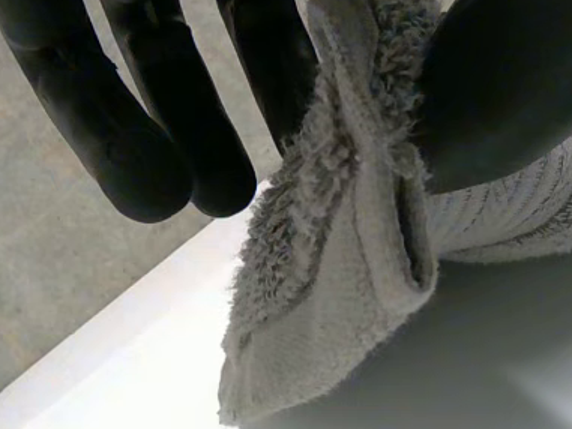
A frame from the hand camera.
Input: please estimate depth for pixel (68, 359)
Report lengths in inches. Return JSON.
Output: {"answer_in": 22.8}
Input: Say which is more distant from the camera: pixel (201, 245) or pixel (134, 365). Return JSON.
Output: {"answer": "pixel (201, 245)"}
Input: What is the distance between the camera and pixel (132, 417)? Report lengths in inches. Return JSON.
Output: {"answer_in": 15.2}
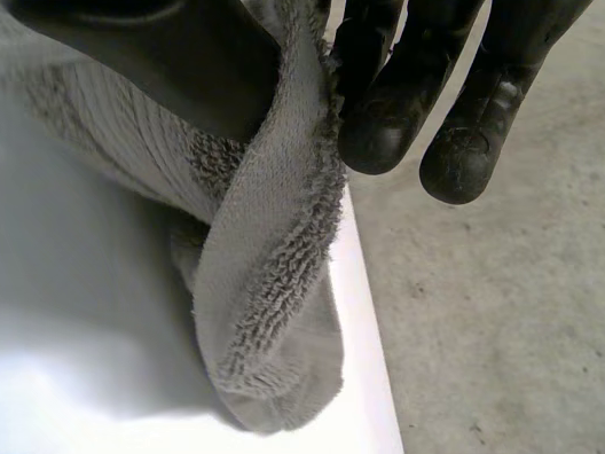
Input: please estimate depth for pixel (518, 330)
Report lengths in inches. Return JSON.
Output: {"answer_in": 24.6}
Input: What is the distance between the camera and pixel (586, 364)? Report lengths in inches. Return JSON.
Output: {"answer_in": 23.1}
